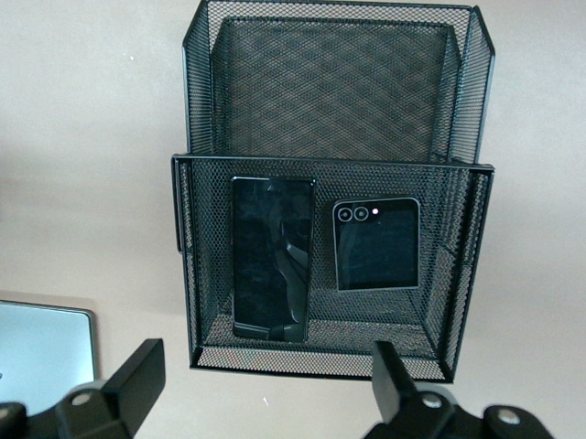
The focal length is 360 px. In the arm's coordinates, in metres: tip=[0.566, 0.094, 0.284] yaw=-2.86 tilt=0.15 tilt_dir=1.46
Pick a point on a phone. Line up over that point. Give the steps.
Phone: at (271, 208)
Spot straight below the gripper: (290, 247)
Offset right in the image ≈ -0.016 m
Offset up in the image ≈ 0.036 m
Image right, in the arm's axes = (cos(yaw), sin(yaw)) = (cos(-2.86), sin(-2.86)) = (-0.961, -0.278)
Image up, in the arm's axes = (-sin(yaw), cos(yaw)) = (0.278, -0.961)
Move = offset right × image right + offset up × image up = -0.016 × (-0.961, -0.278) + 0.036 × (0.278, -0.961) = (0.025, -0.030) m
New position = tip + move = (0.566, 0.094) + (0.025, -0.030) = (0.591, 0.064) m
Distance to move = √(0.025² + (-0.030)²) = 0.039 m
Lined up before the move (within 0.02 m)? 0.039 ≥ 0.02, so no
